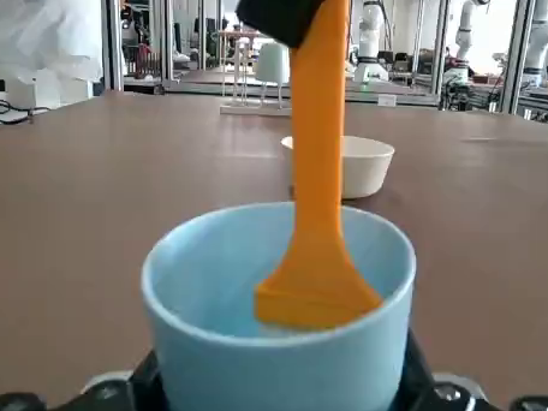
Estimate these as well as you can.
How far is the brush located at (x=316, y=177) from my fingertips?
~6 centimetres
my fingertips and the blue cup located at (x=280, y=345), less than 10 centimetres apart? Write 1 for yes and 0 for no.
1
